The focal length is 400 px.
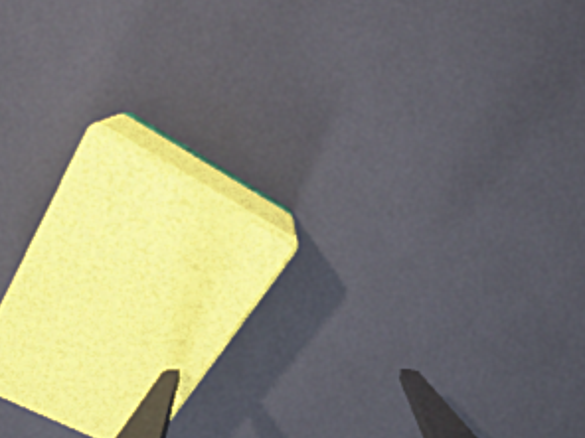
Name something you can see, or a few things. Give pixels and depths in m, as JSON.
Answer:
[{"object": "sponge", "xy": [131, 279], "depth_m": 0.124}]

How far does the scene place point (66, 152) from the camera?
13.6 cm

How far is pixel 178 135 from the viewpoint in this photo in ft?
0.45

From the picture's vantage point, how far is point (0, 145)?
0.13 meters

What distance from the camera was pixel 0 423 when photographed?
0.18 meters

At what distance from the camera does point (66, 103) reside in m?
0.13

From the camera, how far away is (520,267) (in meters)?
0.17

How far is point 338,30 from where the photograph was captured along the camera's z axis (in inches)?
5.06

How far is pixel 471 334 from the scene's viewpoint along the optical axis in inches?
6.99
